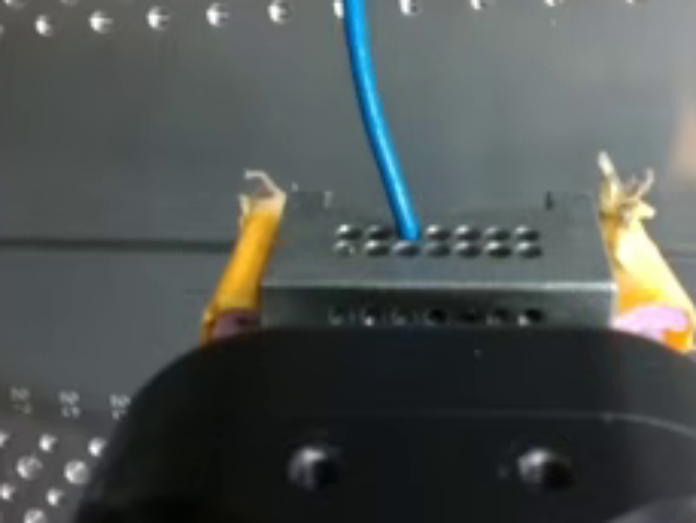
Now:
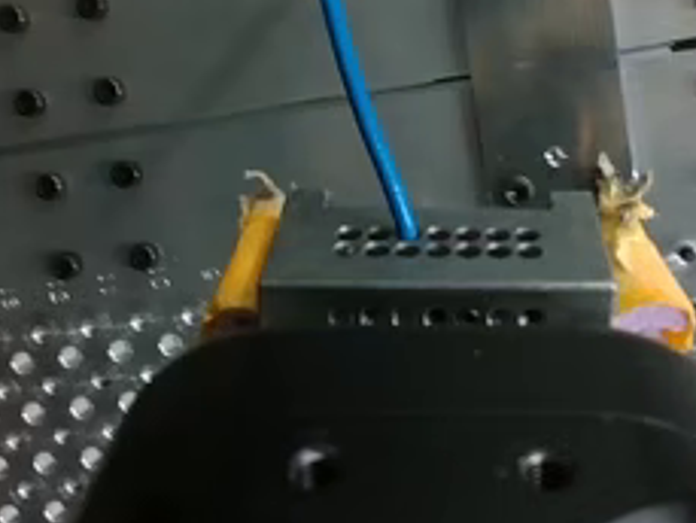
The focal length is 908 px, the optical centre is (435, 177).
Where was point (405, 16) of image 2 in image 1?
out of view
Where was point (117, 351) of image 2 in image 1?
out of view
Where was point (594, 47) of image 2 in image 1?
out of view
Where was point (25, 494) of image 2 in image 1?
out of view
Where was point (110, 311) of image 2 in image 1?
out of view
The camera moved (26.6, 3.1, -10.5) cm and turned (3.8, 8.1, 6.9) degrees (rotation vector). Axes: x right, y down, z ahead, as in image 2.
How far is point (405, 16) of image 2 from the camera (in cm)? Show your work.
In image 1: out of view, so can't triangulate
Depth ≈ 31.8 cm
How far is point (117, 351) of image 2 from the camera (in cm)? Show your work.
In image 1: out of view, so can't triangulate
Depth ≈ 35.0 cm
